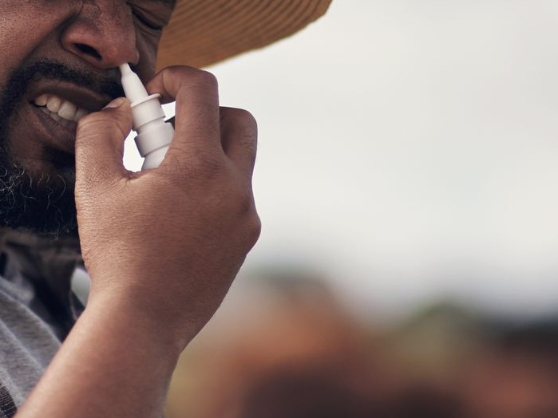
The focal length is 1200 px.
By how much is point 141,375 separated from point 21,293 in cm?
94

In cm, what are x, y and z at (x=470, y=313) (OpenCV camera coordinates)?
(126, 68, 827)

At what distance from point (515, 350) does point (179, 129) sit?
665cm

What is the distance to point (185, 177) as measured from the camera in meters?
1.36

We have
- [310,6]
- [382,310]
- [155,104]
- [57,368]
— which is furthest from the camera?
[382,310]

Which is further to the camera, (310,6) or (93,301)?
(310,6)

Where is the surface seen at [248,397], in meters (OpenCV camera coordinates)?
(-0.17, 1.02, 6.65)

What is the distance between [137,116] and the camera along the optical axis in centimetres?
154

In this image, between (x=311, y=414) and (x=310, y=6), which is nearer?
(x=310, y=6)

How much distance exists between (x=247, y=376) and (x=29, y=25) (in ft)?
17.1

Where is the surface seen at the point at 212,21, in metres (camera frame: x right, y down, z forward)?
(-0.14, -0.39, 2.47)

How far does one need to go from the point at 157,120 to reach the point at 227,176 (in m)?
0.19

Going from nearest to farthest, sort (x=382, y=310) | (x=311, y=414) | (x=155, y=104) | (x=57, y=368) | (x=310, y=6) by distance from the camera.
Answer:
(x=57, y=368) < (x=155, y=104) < (x=310, y=6) < (x=311, y=414) < (x=382, y=310)

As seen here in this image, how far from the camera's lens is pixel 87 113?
1724mm

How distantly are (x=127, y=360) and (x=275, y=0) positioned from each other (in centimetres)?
129

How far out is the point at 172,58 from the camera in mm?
2615

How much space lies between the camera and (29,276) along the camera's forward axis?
2207mm

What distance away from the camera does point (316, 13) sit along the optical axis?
2351 millimetres

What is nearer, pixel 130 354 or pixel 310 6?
pixel 130 354

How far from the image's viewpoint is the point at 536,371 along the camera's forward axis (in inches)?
291

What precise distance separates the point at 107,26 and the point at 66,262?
0.65m

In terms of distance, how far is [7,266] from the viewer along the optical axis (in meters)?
2.13

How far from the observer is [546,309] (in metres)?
8.10
